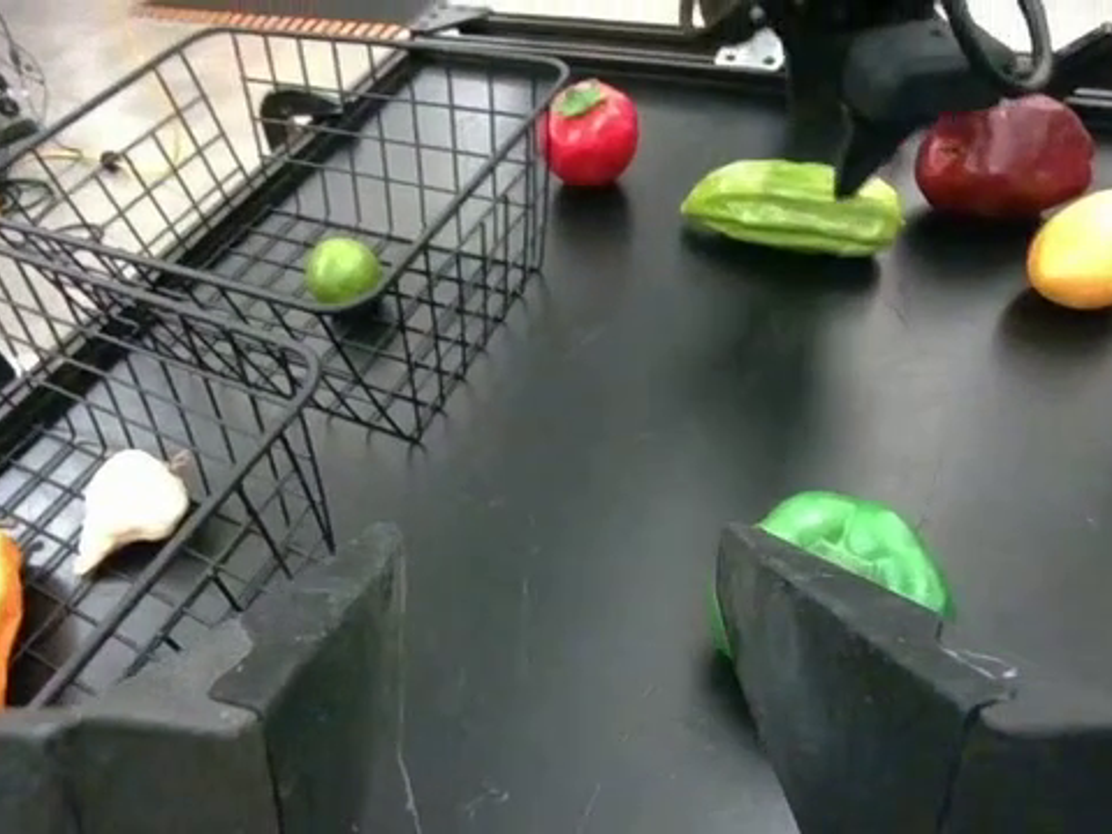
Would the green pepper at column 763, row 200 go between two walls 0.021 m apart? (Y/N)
N
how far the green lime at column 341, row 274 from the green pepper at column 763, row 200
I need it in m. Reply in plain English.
My estimate is 0.256 m.
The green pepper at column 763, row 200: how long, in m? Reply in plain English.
Probably 0.122 m.
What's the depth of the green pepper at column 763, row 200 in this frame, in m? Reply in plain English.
The camera is 0.444 m from the green pepper at column 763, row 200.
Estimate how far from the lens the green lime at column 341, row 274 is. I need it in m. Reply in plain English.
The camera is 0.453 m from the green lime at column 341, row 274.
